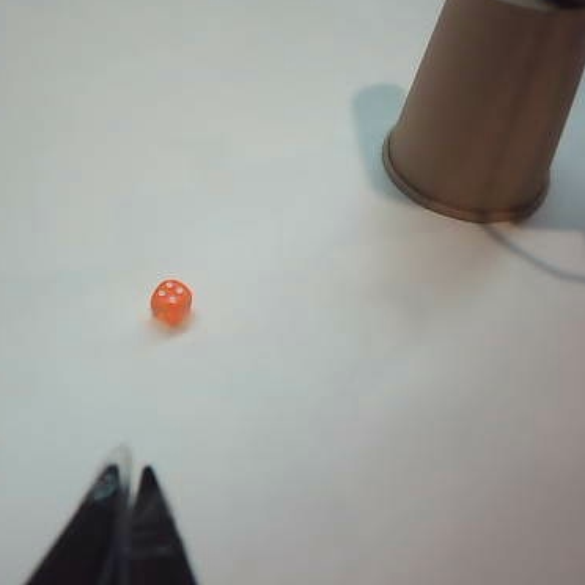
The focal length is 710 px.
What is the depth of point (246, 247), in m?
0.291
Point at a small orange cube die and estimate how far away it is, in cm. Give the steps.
Location: (173, 298)
Edges: (162, 320), (180, 283)
Apparent size = √((180 − 162)² + (320 − 283)²) = 41 px
True size ≈ 1.5 cm
Distance from the camera = focal length × true size / apparent size = 710 × 1.5 / 41 = 26.0 cm
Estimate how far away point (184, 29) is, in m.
0.406
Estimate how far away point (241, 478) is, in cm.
22.3
